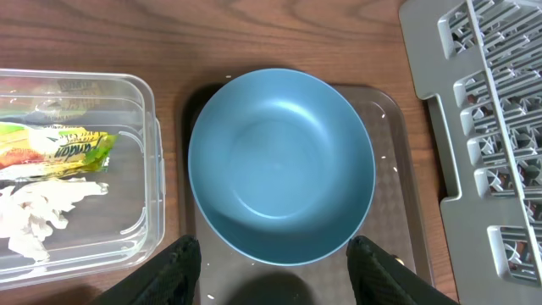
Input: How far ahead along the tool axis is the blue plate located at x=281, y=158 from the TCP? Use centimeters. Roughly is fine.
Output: In the gripper's forward direction, the gap from the tips to the blue plate located at x=281, y=158 measures 22 cm.
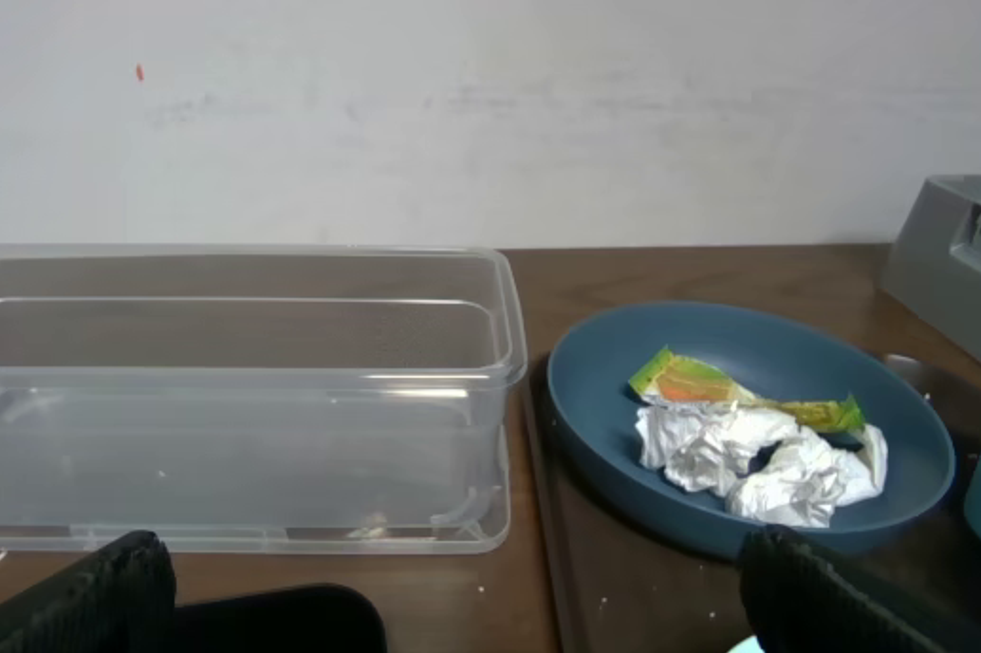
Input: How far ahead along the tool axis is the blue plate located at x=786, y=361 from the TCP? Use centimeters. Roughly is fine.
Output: In the gripper's forward direction, the gap from the tips to the blue plate located at x=786, y=361 measures 28 cm.
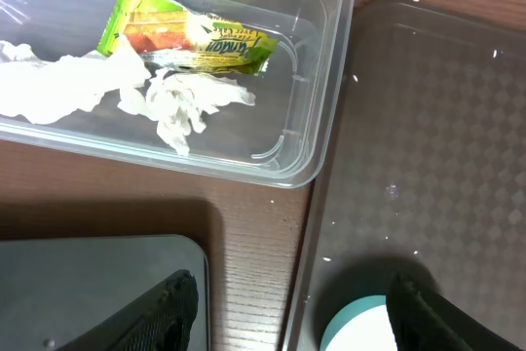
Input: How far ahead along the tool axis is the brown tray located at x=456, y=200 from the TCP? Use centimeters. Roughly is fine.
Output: In the gripper's forward direction, the gap from the tips to the brown tray located at x=456, y=200 measures 18 cm.
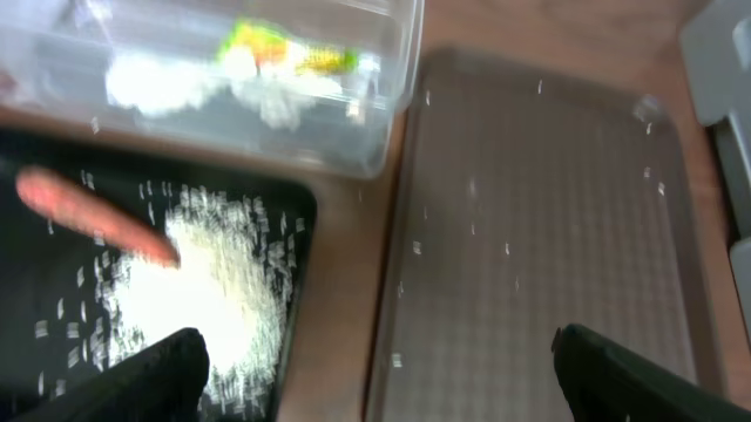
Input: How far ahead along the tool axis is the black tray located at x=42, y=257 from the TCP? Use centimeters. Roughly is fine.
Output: In the gripper's forward direction, the gap from the tips to the black tray located at x=42, y=257 measures 16 cm.
